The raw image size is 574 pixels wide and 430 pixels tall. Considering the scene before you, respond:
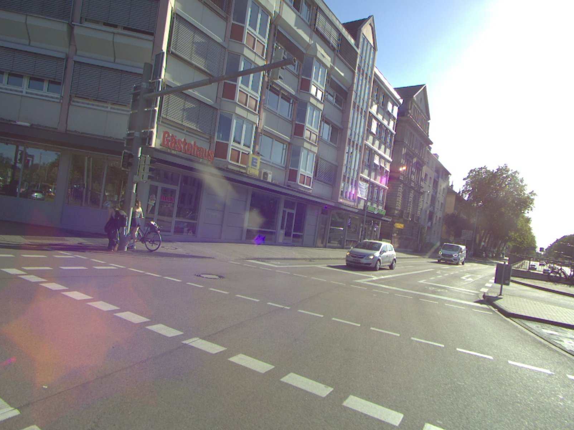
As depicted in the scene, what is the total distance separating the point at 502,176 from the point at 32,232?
8102 cm

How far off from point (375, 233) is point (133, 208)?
96.6 feet

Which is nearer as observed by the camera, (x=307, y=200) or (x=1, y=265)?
(x=1, y=265)

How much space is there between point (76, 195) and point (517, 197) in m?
77.6

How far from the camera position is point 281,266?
14.5 meters

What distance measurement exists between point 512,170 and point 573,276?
5981cm

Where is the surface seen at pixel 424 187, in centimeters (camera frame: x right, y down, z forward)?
(2261, -440, 5794)

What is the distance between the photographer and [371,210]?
33077 mm

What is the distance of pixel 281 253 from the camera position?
19041 millimetres

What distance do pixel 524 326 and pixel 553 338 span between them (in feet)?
2.78

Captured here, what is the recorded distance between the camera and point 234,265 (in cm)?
1275

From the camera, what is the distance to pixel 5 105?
14341 millimetres

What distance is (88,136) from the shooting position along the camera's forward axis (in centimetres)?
1466

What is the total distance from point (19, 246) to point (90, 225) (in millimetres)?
5367

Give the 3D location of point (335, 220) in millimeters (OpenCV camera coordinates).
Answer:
(4366, 503, 31284)

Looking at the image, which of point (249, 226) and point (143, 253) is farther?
point (249, 226)

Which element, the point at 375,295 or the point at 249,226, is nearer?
the point at 375,295

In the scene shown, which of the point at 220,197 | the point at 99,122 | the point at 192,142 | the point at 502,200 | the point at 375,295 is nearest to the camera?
the point at 375,295

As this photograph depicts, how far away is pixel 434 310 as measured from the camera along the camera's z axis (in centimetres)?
878

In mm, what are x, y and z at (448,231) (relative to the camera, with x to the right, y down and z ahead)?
(34137, 3319, 73844)

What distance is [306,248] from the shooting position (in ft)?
84.7

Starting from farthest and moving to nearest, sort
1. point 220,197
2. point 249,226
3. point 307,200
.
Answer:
point 307,200, point 249,226, point 220,197

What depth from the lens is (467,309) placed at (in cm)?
967
